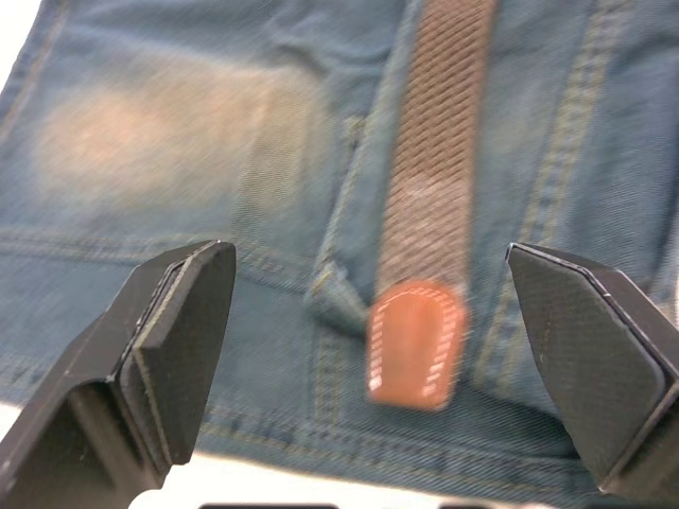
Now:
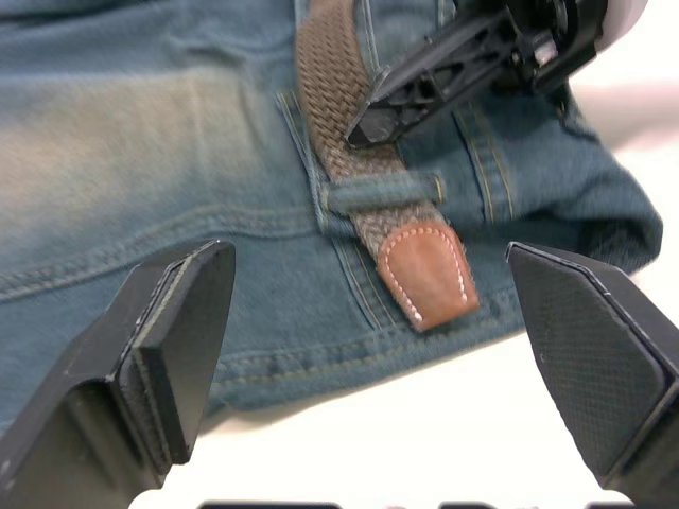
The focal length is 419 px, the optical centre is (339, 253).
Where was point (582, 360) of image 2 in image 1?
on the gripper
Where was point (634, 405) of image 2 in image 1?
on the gripper
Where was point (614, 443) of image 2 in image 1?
on the gripper
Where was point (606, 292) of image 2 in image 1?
on the gripper
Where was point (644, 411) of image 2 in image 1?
on the gripper
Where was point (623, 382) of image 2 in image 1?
on the gripper
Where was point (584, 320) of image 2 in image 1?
on the gripper
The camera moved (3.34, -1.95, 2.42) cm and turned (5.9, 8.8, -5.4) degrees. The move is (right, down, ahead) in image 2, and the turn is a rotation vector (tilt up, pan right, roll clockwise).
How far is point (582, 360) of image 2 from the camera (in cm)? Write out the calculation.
Same point in image 1: it moves with the camera, so can't triangulate
Estimated depth: about 7.4 cm
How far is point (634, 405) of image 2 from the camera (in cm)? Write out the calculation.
Same point in image 1: it moves with the camera, so can't triangulate
Estimated depth: about 6.3 cm
